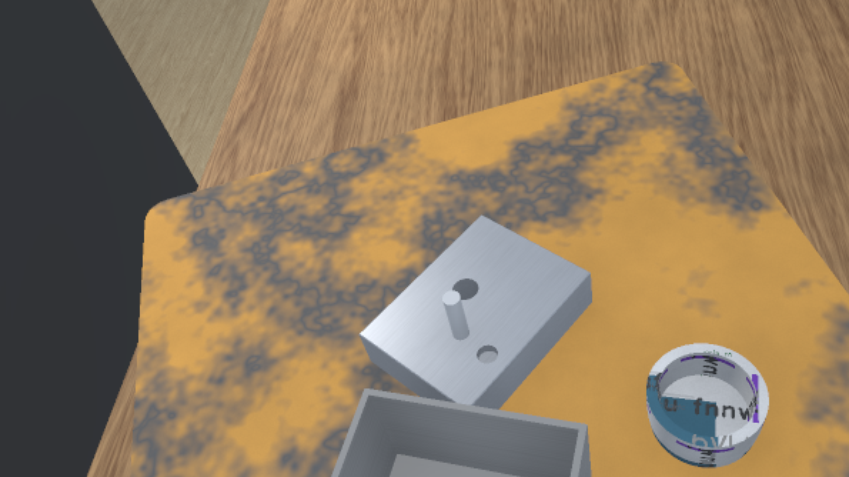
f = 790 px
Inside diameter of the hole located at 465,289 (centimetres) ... 1.4
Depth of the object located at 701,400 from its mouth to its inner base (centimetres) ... 1.8
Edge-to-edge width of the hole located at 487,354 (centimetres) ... 1.0
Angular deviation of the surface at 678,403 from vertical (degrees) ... 90
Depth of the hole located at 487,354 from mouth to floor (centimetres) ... 0.5
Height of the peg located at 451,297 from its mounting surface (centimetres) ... 2.9
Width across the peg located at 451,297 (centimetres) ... 0.8
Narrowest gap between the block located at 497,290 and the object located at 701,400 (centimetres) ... 5.4
